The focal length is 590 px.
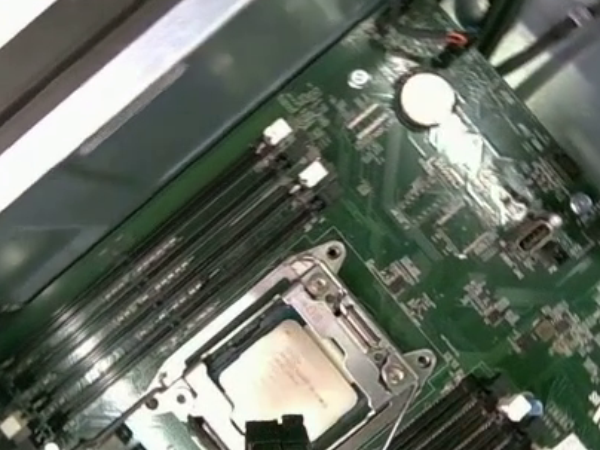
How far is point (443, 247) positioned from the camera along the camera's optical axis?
9.44 inches

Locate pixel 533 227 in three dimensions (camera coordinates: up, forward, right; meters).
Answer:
(-0.001, 0.230, 0.087)

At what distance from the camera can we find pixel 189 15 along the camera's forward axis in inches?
3.31

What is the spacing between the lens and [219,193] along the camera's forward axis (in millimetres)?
231

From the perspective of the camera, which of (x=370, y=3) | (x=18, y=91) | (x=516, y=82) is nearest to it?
(x=18, y=91)

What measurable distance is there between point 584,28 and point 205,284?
190 mm

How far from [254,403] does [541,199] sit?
0.453ft

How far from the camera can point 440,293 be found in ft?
0.79

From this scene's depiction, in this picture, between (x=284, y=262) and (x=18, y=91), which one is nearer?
(x=18, y=91)

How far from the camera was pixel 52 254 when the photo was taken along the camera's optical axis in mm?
200

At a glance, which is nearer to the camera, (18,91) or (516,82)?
(18,91)

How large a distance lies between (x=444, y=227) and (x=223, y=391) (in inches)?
4.25

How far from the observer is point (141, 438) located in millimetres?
231

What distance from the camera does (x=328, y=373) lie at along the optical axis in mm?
229

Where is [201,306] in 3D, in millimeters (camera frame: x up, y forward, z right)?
(-32, 231, -39)

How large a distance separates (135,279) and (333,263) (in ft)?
0.26

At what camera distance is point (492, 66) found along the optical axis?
241 mm

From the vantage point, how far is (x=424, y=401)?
0.786ft

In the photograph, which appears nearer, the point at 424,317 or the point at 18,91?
the point at 18,91

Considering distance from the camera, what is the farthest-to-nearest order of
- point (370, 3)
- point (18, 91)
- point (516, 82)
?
point (516, 82), point (370, 3), point (18, 91)

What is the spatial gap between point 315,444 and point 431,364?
0.181ft

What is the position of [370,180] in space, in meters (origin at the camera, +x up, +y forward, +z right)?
(0.018, 0.237, 0.027)

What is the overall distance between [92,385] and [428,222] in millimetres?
148
